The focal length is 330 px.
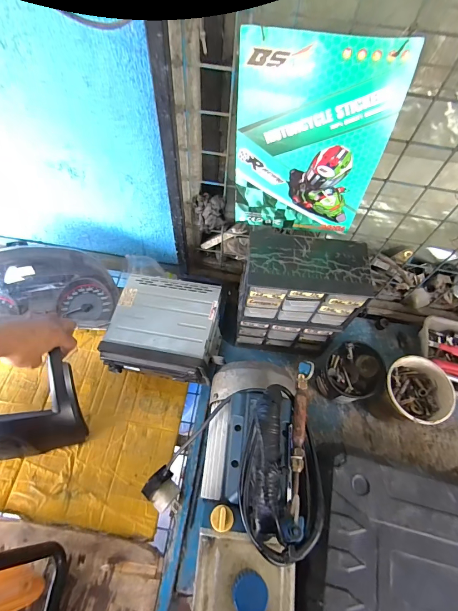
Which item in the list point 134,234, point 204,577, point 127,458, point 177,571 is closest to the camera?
point 204,577

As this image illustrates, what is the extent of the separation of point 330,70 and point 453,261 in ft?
1.55

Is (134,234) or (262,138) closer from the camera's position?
(262,138)

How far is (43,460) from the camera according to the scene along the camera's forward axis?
1.833 feet

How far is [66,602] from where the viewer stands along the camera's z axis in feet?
1.51

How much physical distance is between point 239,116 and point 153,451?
528mm

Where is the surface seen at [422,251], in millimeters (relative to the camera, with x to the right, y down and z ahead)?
(378, -106, 641)

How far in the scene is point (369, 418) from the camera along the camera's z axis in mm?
607

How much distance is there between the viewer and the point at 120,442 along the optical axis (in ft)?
1.88

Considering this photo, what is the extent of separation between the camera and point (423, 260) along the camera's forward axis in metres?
0.64

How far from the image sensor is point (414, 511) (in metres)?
0.44

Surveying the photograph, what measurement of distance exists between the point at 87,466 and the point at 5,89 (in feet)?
1.89

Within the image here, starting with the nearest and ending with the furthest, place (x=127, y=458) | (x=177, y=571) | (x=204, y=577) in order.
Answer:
1. (x=204, y=577)
2. (x=177, y=571)
3. (x=127, y=458)

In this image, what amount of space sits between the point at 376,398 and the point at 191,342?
1.204 ft

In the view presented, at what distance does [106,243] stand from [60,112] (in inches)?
11.07

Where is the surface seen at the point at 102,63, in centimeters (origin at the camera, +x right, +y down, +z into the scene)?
(-14.8, -28.2, 38.3)

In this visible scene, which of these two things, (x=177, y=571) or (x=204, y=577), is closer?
(x=204, y=577)

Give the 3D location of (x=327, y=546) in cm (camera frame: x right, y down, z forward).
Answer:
(12.6, 31.0, 42.1)

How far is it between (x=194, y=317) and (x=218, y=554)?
0.32m

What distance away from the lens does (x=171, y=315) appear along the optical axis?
0.56 m

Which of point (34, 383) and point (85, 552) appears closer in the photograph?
point (85, 552)

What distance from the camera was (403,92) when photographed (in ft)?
1.10

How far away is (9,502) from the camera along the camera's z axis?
526 mm
